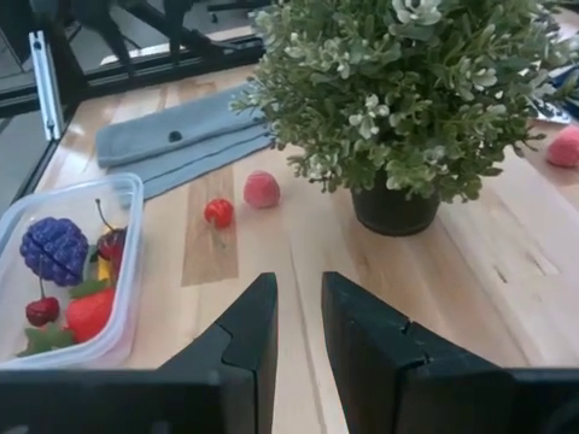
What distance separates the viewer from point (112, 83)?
590 mm

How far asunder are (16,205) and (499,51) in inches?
14.13

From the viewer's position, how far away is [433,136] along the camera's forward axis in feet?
0.661

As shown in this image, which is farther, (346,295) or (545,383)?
(346,295)

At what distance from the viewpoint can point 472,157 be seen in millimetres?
199

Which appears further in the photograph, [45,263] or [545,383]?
[45,263]

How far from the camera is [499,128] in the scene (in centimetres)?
18.0

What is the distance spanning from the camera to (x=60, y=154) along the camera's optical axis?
0.479m

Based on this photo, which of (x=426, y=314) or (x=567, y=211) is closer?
(x=426, y=314)

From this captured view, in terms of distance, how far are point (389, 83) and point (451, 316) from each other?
0.153 m

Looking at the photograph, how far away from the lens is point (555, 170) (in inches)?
13.62

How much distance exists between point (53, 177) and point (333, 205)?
1.084 ft

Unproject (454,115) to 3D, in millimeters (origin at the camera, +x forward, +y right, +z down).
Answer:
(195, 79, -49)

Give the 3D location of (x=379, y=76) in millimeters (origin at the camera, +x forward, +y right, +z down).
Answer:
(196, 44, -69)

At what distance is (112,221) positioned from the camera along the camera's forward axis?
0.346 meters

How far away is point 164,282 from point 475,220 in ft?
0.820

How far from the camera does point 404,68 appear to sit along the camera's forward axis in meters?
0.195
